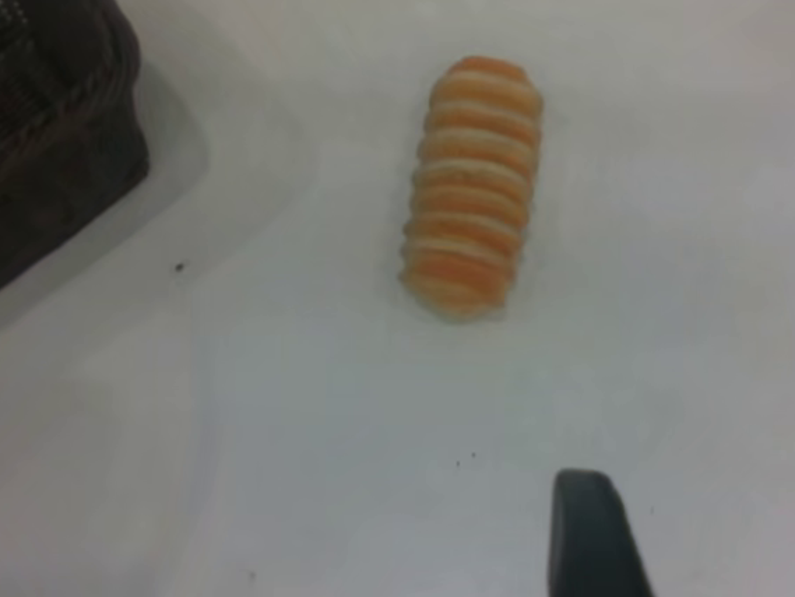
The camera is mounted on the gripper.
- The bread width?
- 2.4 inches
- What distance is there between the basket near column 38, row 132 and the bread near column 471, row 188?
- 8.1 inches
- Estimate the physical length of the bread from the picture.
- 5.7 inches
